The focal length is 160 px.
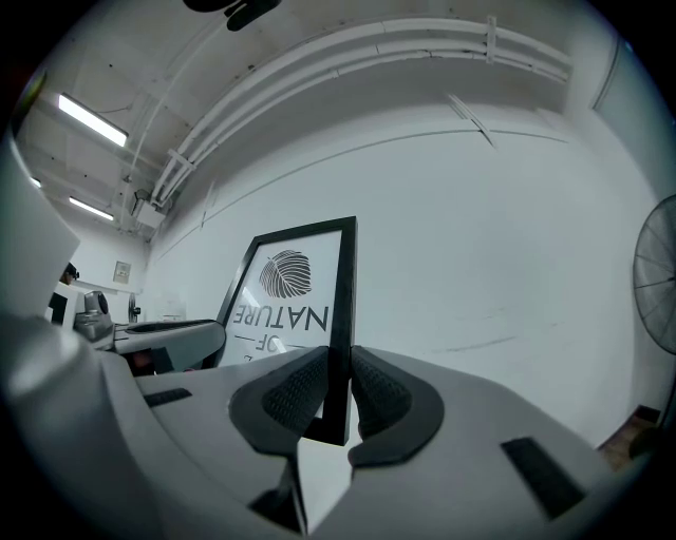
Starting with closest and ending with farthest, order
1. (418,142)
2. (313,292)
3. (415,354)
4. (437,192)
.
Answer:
(313,292) < (415,354) < (437,192) < (418,142)

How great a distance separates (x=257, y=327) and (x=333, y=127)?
145.4cm

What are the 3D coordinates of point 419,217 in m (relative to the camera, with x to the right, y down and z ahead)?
(0.353, -0.219, 0.624)

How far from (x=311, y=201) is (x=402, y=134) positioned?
0.704 metres

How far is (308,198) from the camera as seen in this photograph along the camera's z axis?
34.55 inches

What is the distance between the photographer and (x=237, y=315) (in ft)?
0.480

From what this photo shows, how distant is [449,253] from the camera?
1.806ft

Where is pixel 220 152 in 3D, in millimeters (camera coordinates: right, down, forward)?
(-1681, -1671, 1670)

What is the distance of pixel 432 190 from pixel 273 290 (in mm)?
787

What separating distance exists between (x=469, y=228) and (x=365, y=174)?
0.569m

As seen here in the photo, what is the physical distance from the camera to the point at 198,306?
1.122m

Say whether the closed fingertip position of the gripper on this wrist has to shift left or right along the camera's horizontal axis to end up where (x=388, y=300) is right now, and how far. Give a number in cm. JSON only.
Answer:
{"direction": "right", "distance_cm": 20.6}

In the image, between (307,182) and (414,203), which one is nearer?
(414,203)

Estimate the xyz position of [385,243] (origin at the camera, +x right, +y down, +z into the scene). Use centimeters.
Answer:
(20.2, -10.9, 66.0)

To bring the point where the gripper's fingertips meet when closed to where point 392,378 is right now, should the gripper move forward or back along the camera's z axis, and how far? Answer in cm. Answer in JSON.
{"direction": "back", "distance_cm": 4.1}

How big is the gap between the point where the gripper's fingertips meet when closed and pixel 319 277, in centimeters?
6.0

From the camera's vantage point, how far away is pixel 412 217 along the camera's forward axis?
637 millimetres

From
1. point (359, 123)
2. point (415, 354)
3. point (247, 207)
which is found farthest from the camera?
point (247, 207)

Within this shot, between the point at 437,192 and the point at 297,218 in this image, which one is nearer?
the point at 437,192

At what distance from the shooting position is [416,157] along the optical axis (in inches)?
27.13

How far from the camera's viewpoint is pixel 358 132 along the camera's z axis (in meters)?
0.889

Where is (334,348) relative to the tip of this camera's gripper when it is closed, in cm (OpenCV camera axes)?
(0.4, 0.8, 0.7)

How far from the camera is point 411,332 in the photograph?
1.785 ft

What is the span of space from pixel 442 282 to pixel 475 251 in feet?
0.627

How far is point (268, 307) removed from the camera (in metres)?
0.144

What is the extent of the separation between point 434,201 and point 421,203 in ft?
0.188

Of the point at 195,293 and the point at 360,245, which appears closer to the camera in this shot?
the point at 360,245
